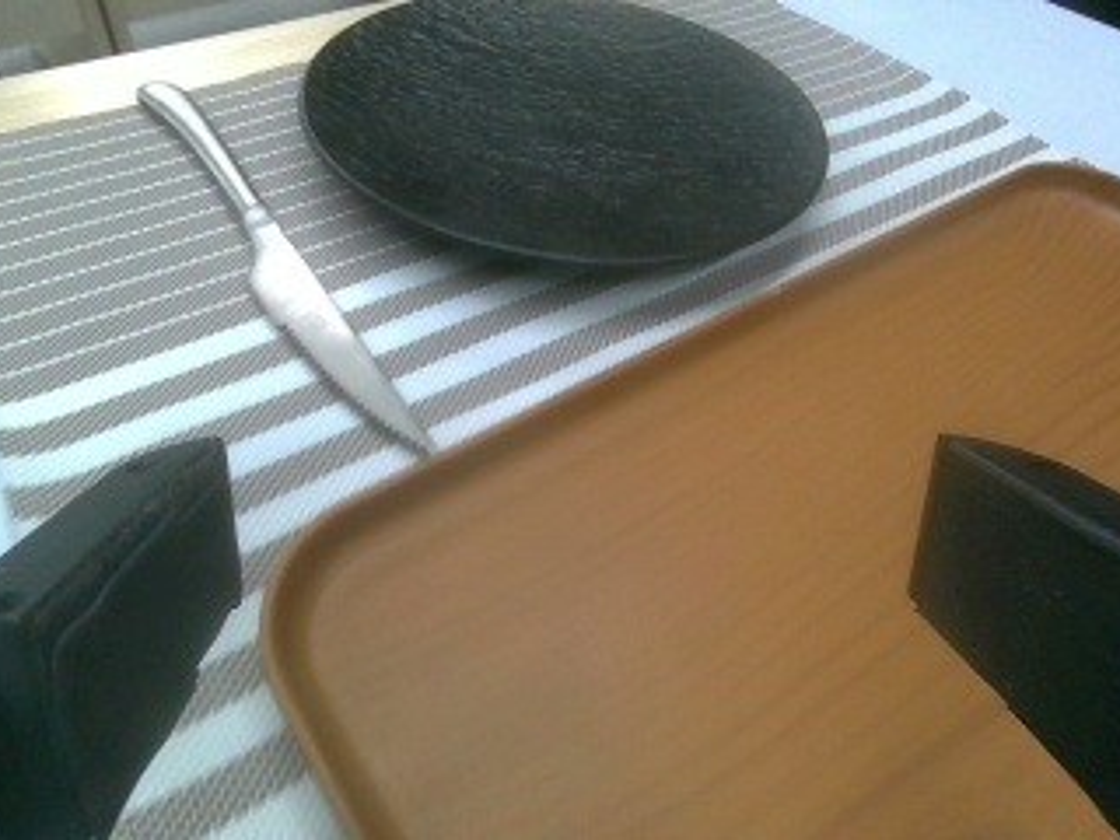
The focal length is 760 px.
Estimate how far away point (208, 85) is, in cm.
33.2
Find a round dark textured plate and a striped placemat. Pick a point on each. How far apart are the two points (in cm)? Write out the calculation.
Round dark textured plate: at (568, 131), depth ~ 30.9 cm
Striped placemat: at (127, 355), depth ~ 22.8 cm
Difference in the image plane ~ 17.1 cm
Depth difference = 30.9 - 22.8 = 8.1 cm
Straight-line distance = sqrt(difference in the image plane**2 + depth difference**2) = sqrt(17.1**2 + 8.1**2) = 18.9 cm
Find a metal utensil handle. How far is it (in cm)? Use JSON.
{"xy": [162, 96], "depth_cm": 31.3}
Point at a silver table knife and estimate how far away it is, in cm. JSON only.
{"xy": [292, 295], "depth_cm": 24.8}
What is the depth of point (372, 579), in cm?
18.4
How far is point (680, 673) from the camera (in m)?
0.176
